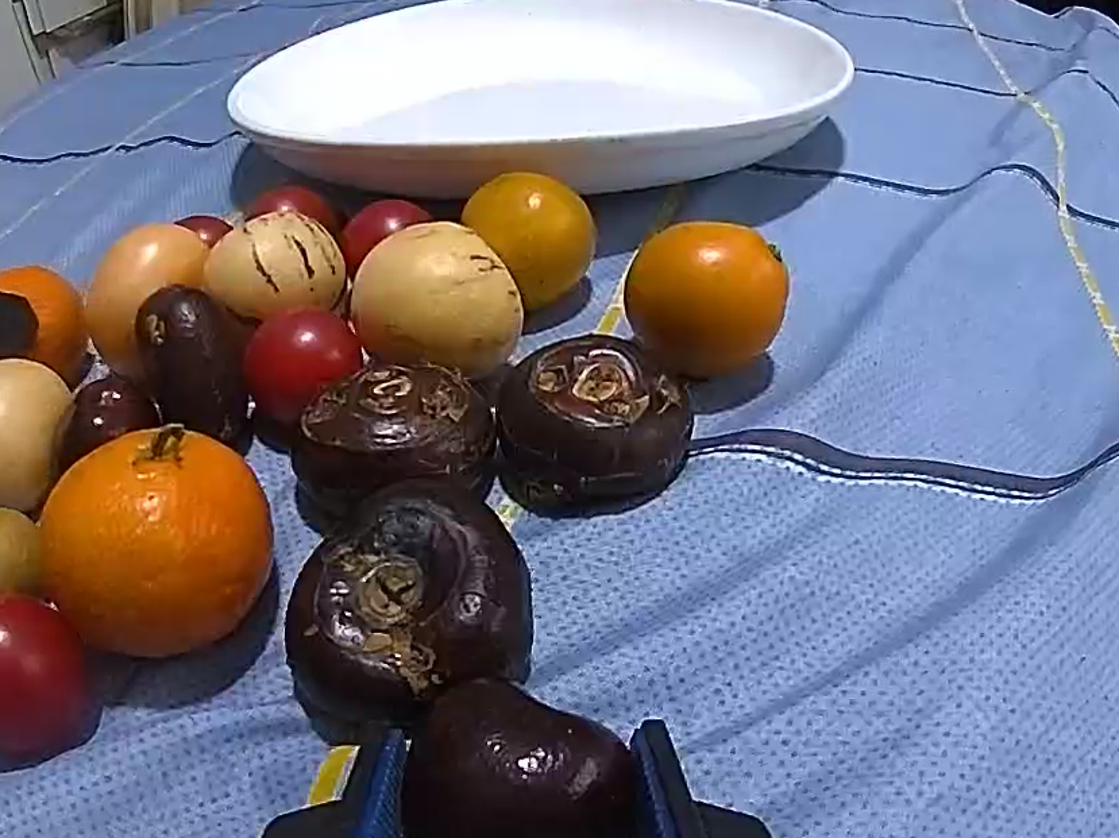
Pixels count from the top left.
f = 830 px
Hauling the dark purple fruit located at column 593, row 424 over to the dark chestnut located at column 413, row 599, which side of the dark purple fruit located at column 593, row 424 is the leading side, left or right? left
To slide the dark purple fruit located at column 593, row 424 toward the dark chestnut, which way should I push it, right or left, from the camera's view? left
